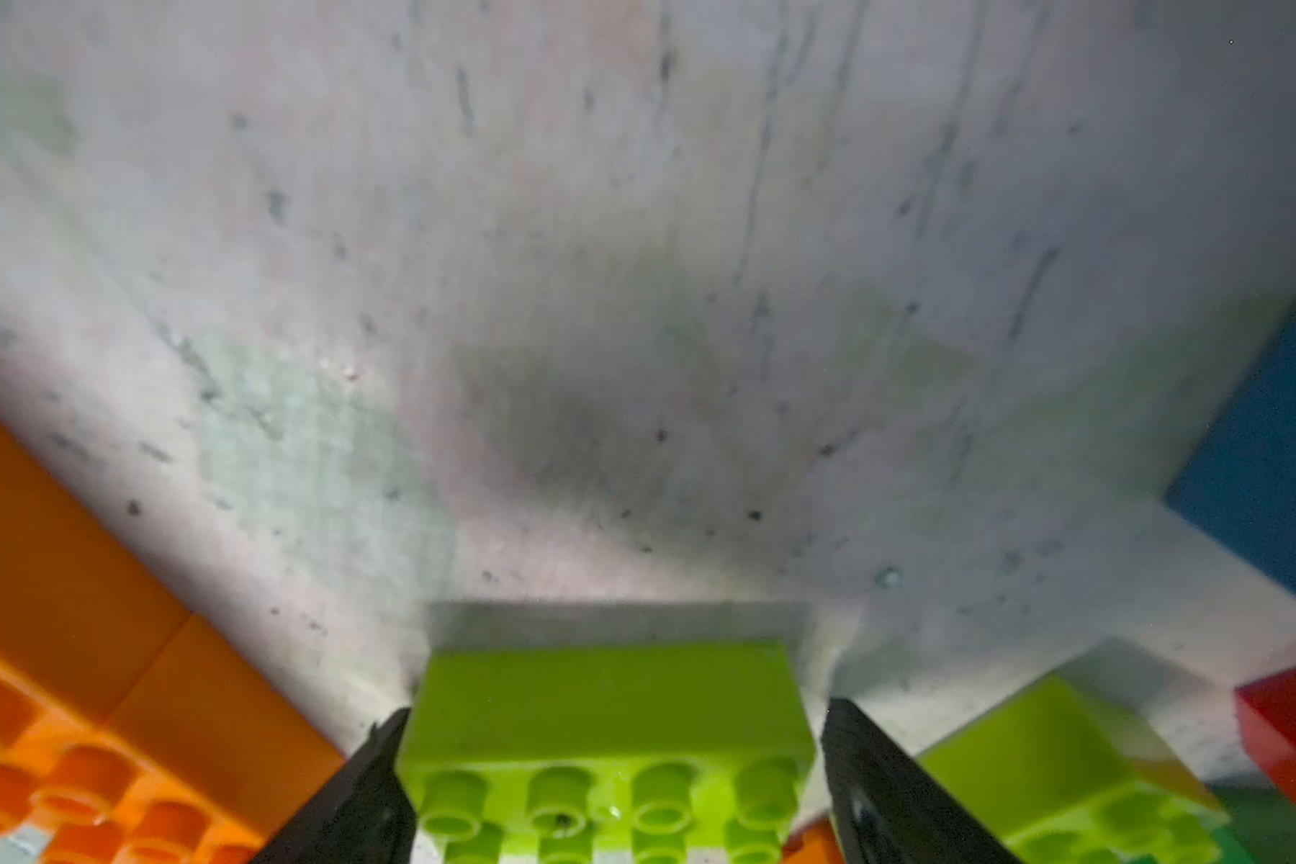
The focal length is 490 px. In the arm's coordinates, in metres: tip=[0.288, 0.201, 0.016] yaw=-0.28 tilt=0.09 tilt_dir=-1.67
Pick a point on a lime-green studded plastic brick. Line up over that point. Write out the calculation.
Lime-green studded plastic brick: pixel (645, 751)
Where the gripper would land: (614, 723)
Error right in the picture ≈ 0.004 m
Error up in the picture ≈ 0.018 m, ignoring height (the point only appears below the landing spot because of the viewpoint)
Picture right, in the arm's axes = (cos(yaw), sin(yaw)) = (cos(-0.28), sin(-0.28)) = (0.961, -0.276)
Picture up, in the arm's axes = (-sin(yaw), cos(yaw)) = (0.276, 0.961)
Move = error right · picture right + error up · picture up = 0.004 · (0.961, -0.276) + 0.018 · (0.276, 0.961) = (0.009, 0.016) m
New position = tip + move = (0.288, 0.201) + (0.009, 0.016) = (0.297, 0.217) m
Distance to move = √(0.009² + 0.016²) = 0.018 m
Lined up to begin with (within 0.02 m)? 0.018 < 0.02, so yes
